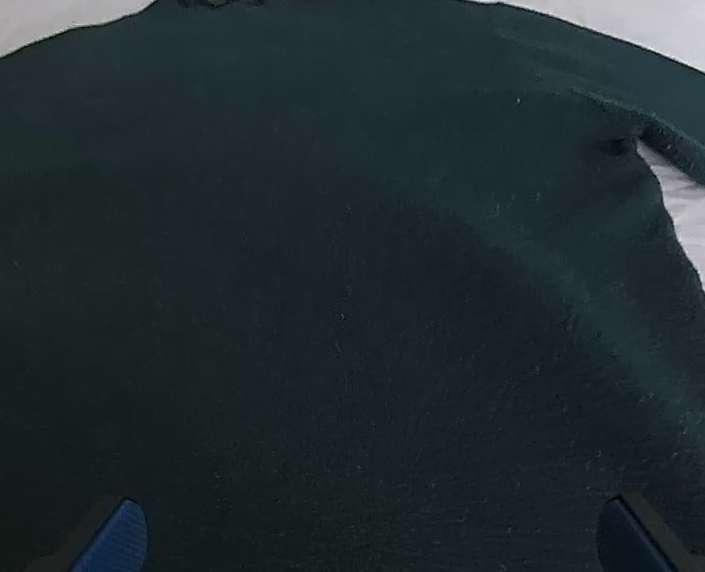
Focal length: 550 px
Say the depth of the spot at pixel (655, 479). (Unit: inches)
6.1 in, roughly.
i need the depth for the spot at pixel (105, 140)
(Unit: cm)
27.1 cm from the camera.
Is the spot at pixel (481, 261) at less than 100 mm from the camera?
No.
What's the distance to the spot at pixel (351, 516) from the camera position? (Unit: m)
Roughly 0.159 m.
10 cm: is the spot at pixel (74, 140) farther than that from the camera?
Yes.
